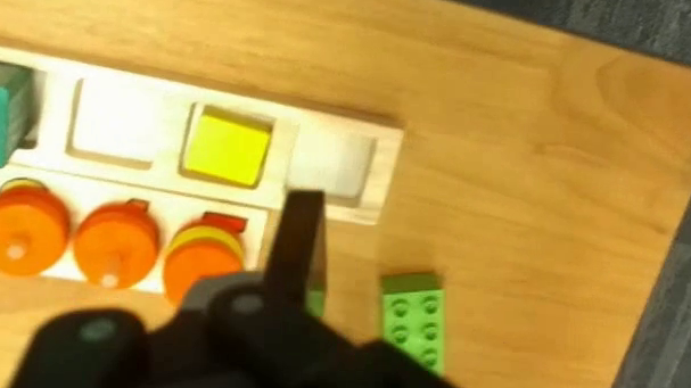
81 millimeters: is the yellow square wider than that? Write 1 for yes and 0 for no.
0
